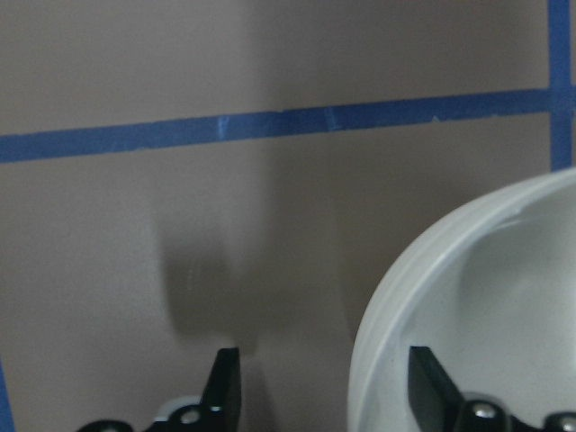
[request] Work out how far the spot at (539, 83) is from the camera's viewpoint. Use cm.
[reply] About 17 cm.
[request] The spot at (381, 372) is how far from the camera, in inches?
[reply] The camera is 7 in from the spot at (381, 372).
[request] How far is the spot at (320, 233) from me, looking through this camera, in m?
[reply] Depth: 0.17 m.
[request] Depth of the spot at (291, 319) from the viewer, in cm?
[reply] Around 17 cm.
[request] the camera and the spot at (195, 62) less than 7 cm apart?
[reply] Nope
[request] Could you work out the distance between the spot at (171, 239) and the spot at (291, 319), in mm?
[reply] I get 59 mm.
